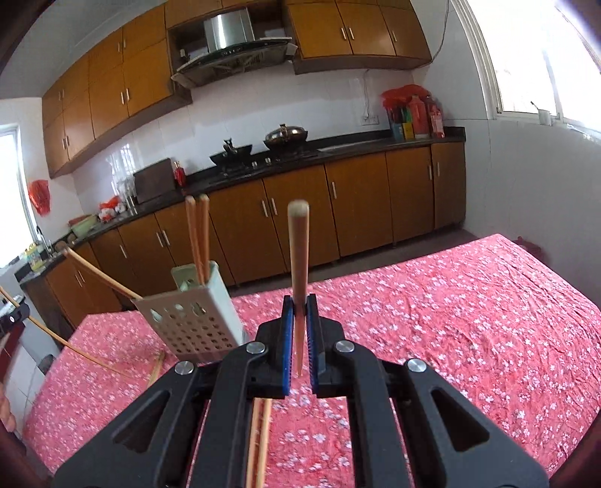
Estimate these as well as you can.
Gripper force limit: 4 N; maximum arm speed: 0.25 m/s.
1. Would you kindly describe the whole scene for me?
This is a kitchen with brown wooden cabinets above and below a dark countertop, where pans sit on a stove beneath a range hood. In the foreground, a table is covered with a red and white floral cloth and has a pale perforated holder with wooden sticks in it. A black gripper reaches in from the bottom with a wooden stick between its jaws.
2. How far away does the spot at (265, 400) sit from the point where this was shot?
The spot at (265, 400) sits about 0.8ft away.
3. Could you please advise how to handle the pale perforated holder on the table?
Grip gently and avoid tipping it.
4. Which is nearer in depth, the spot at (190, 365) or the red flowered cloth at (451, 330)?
The closer one is the spot at (190, 365).
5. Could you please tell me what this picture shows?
A robot gripper holds a wooden stick upright over a table with a floral cloth in a kitchen.
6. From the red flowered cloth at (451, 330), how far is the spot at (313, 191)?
I get 4.0ft.
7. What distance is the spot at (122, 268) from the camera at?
Close to 4.6ft.
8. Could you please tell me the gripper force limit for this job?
4 N
